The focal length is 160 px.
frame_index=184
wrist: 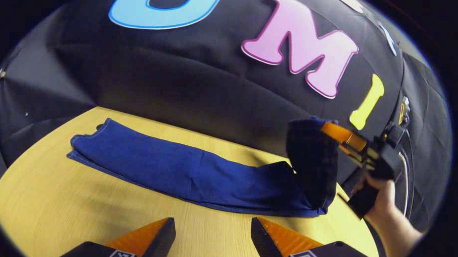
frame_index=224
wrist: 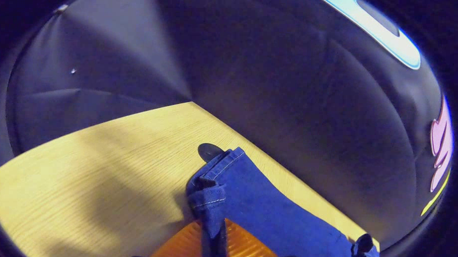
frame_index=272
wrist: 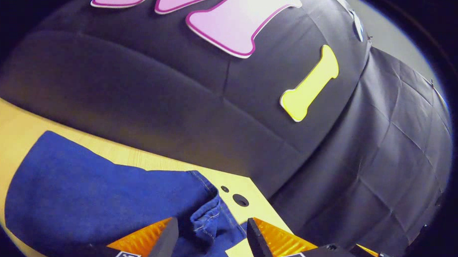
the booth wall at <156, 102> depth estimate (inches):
9.7
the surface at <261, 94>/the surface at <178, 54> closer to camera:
surface at <178, 54>
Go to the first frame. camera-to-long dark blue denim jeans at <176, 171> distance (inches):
12.1
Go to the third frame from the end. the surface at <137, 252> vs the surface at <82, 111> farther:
surface at <82, 111>
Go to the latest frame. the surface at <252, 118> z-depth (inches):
13.5
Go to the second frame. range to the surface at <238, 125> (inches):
12.2
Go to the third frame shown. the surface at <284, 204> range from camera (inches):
25.6
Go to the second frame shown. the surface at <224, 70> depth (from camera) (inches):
10.3
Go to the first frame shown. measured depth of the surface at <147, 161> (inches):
11.7
